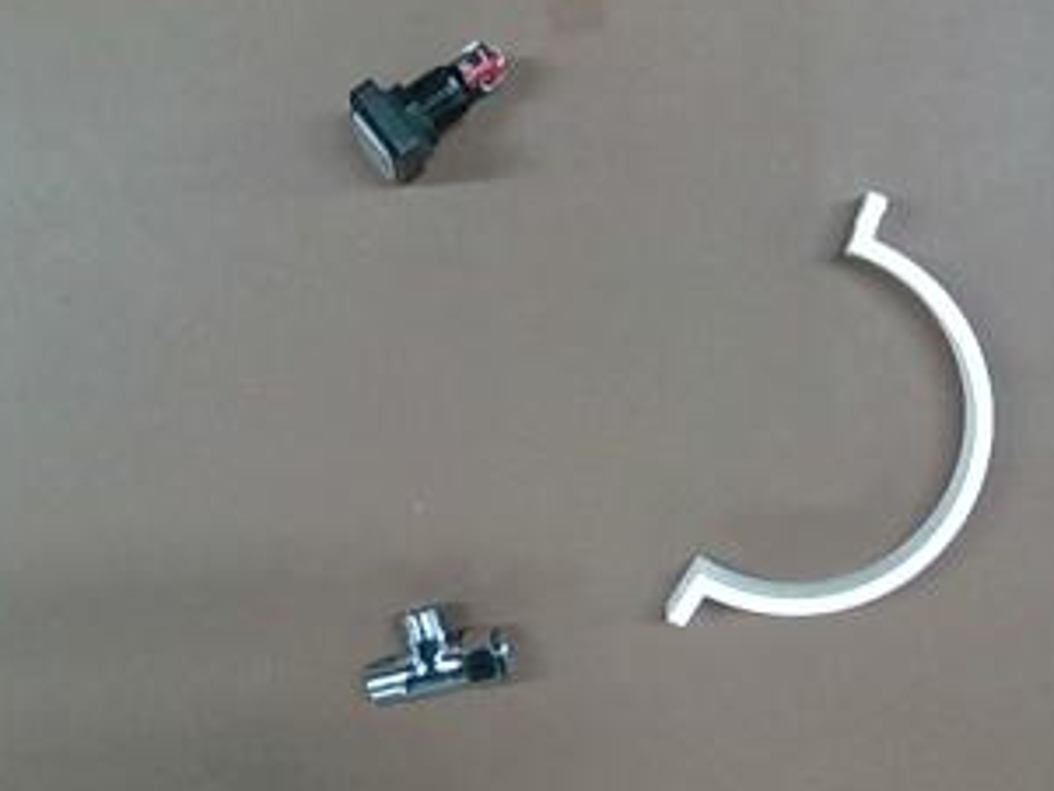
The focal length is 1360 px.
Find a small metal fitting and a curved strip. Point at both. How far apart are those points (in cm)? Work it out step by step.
Small metal fitting: pixel (439, 663), depth: about 57.1 cm
Curved strip: pixel (705, 579), depth: about 55.5 cm
Offset in the image plane: about 11.7 cm
Depth offset = 57.1 - 55.5 = 1.6 cm
Distance = sqrt(offset in the image plane^2 + depth offset^2) = sqrt(11.7^2 + 1.6^2) = 11.8 cm
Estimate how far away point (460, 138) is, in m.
0.563
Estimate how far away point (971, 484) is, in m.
0.549
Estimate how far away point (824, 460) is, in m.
0.570
